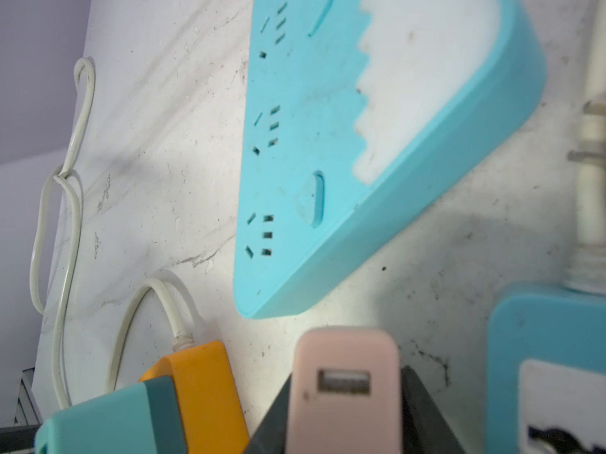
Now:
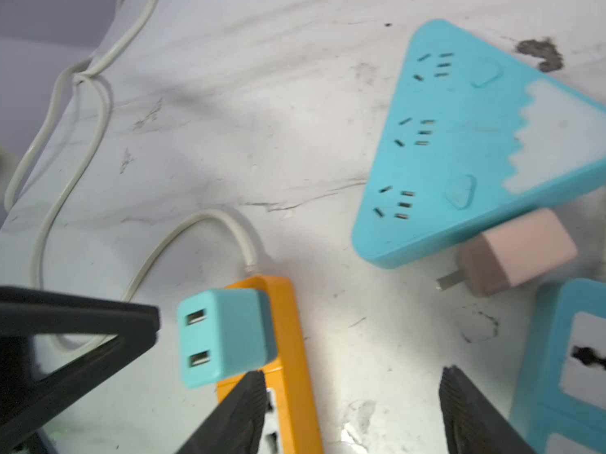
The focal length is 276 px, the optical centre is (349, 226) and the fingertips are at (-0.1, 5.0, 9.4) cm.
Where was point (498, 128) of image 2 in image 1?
[338, 85]
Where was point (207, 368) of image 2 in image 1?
out of view
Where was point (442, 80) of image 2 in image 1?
[281, 45]
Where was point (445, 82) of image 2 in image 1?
[284, 47]
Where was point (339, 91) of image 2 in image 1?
[229, 104]
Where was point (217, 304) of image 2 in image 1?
[57, 434]
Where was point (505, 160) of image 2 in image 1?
[352, 131]
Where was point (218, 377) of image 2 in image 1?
out of view
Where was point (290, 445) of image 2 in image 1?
out of view
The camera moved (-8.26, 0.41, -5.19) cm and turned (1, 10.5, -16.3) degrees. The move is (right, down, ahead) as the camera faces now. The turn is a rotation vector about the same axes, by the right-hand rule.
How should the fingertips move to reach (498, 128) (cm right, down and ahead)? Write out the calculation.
Match in image 1: (338, 85)
Lens distortion: small
With the camera's turn undone = (338, 85) rotated by (-1, -10.5, 16.3) degrees = (327, 85)
Disparity in x = 327 − 498 = -171 px
Pixels from centre = 327 − 349 = -22 px
Depth = (focal length × move right − pixels from centre × move ahead) ÷ disparity = (276 × (-8.26) − (-22) × (-5.19)) ÷ (-171) = (-2279.76 − 114.18) ÷ (-171) = -2393.94 ÷ (-171) = 14.0 cm
Right of the camera ≈ 7.5 cm
Down from the camera ≈ -4.6 cm
From the fingertips = (right, down, depth) − fingertips = (7.5, -4.6, 14.0) − (-0.1, 5.0, 9.4) = (7.6, -9.6, 4.6) cm
Is that point where the fingertips would close? no
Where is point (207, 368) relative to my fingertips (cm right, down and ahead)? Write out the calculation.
Match in image 1: out of view, so can't triangulate
Depth ≈ 12.6 cm
Right of the camera ≈ -6.5 cm
Down from the camera ≈ 6.1 cm
From the fingertips = (right, down, depth) − fingertips = (-6.5, 6.1, 12.6) − (-0.1, 5.0, 9.4) = (-6.4, 1.1, 3.2) cm
Is that point where the fingertips would close? no
